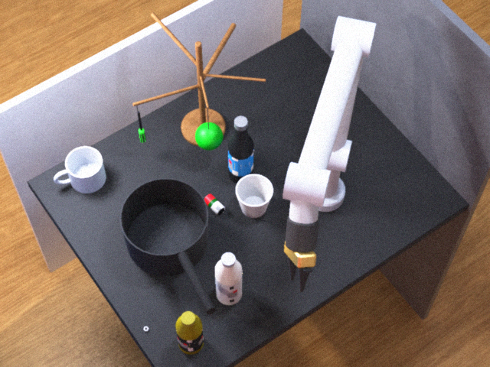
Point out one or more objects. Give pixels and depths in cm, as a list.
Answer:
- battery [214,204]: 224.9 cm
- mug [83,170]: 232.0 cm

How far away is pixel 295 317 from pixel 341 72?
0.589 m

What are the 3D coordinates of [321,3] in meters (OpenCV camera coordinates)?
(0.194, -0.458, 2.396)

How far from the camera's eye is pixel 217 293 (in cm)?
212.1

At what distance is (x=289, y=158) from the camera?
7.696ft

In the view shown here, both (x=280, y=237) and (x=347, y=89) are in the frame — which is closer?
(x=347, y=89)

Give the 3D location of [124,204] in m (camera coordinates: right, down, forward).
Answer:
(-0.275, 0.048, 2.148)

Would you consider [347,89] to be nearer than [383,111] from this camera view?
Yes

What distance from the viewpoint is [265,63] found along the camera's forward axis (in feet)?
8.192

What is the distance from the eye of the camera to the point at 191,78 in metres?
2.633

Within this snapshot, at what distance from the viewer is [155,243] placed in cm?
222.0

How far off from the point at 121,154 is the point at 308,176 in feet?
2.329

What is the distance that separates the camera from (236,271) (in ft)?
6.661

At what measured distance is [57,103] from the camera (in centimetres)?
234.9

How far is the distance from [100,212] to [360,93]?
73.8cm

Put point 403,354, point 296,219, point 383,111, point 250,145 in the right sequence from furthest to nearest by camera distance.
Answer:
point 403,354, point 383,111, point 250,145, point 296,219

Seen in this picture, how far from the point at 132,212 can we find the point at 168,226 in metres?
0.093

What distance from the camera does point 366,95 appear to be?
244.5 centimetres
